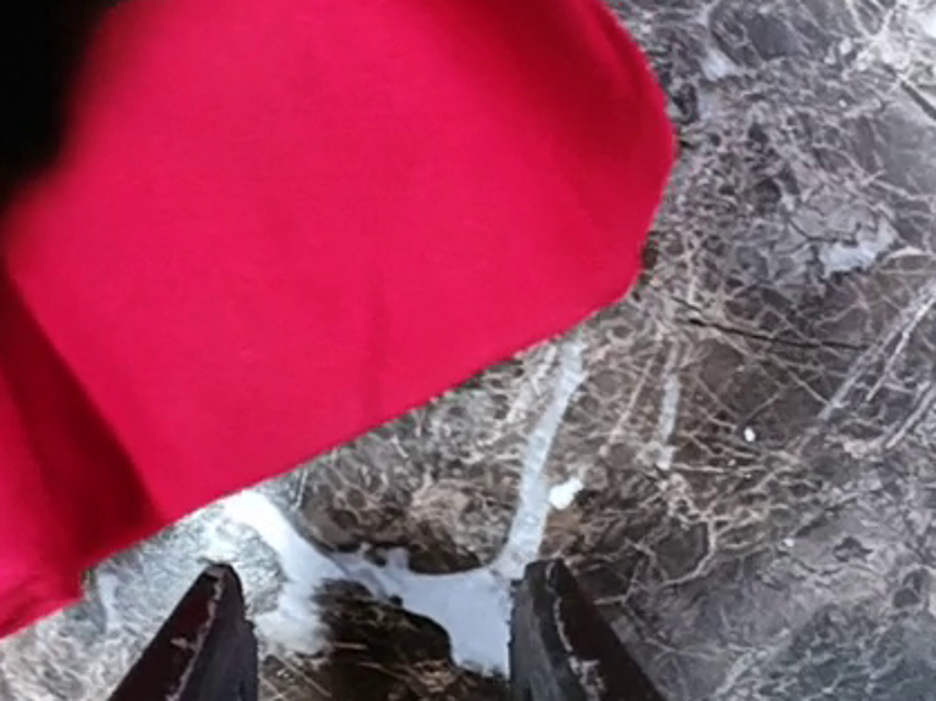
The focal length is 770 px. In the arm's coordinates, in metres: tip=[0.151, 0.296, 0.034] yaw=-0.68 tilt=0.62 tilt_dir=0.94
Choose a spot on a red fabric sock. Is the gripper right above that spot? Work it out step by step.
Red fabric sock: pixel (366, 162)
Spot straight below the gripper: (399, 491)
Gap right in the image ≈ -0.004 m
Gap up in the image ≈ 0.047 m
Image right, in the arm's axes = (cos(yaw), sin(yaw)) = (cos(-0.68), sin(-0.68)) = (0.778, -0.629)
Image up, in the arm's axes = (-sin(yaw), cos(yaw)) = (0.629, 0.778)
Move = gap right × image right + gap up × image up = -0.004 × (0.778, -0.629) + 0.047 × (0.629, 0.778) = (0.026, 0.039) m
Goal = tip + move = (0.151, 0.296) + (0.026, 0.039) = (0.177, 0.335) m
Distance to move = √(0.026² + 0.039²) = 0.047 m
Lined up (within 0.02 m)? 0.047 ≥ 0.02, so no
